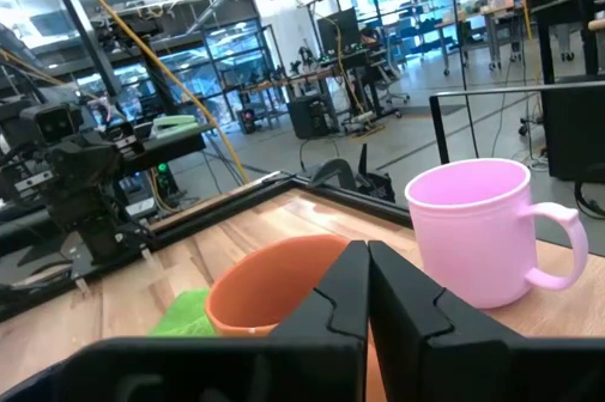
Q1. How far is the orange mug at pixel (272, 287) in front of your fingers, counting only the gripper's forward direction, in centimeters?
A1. approximately 11.5 centimeters

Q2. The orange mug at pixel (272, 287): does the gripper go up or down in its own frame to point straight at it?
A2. down

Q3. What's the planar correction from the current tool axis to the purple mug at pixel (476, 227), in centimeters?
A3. right: 7.8 centimeters, down: 5.2 centimeters

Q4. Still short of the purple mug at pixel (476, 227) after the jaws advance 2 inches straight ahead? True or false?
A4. true

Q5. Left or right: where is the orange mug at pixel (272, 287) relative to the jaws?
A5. left

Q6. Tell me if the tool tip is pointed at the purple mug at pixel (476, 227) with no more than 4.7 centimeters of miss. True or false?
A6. false

